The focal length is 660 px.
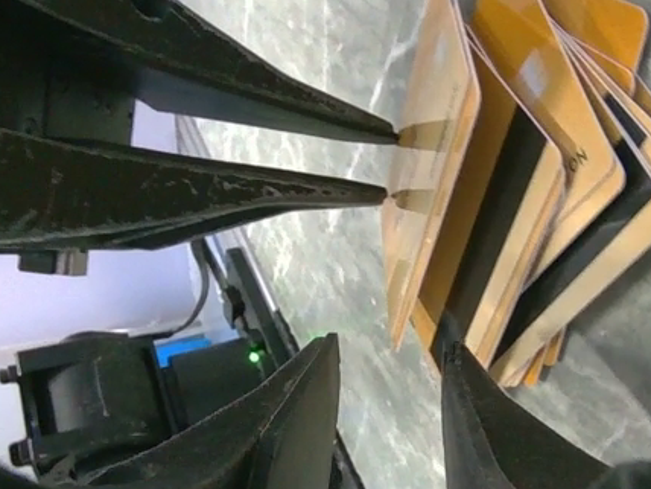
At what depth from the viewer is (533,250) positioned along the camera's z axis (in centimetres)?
13.7

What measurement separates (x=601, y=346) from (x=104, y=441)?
0.297 m

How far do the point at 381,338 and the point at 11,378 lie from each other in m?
0.219

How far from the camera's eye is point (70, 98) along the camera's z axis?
16.7 centimetres

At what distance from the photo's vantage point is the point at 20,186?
13.4 cm

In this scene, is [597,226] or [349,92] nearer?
[597,226]

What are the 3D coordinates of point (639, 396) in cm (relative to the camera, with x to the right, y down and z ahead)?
(6.7, 3.2, 13.2)

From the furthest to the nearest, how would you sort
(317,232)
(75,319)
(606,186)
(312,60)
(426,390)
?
1. (75,319)
2. (317,232)
3. (312,60)
4. (426,390)
5. (606,186)

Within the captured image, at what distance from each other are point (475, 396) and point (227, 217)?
0.120 meters

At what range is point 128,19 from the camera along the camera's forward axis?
0.143 m

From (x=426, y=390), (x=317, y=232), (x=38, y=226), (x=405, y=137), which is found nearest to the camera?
(x=38, y=226)

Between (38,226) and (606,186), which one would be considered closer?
(606,186)

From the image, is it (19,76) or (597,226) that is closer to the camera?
(597,226)

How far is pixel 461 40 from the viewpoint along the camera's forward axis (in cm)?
13.9

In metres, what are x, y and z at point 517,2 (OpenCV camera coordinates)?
(0.041, -0.051, 0.137)

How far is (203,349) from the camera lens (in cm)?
43.0

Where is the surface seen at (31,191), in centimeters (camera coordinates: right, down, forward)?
(-5.6, -1.0, 13.6)

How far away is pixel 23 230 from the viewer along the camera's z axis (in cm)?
13.6

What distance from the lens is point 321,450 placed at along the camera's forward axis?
4.86 inches

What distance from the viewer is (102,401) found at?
0.374 metres

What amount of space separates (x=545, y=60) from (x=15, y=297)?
0.674 meters

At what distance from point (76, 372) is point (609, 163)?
33.8 cm
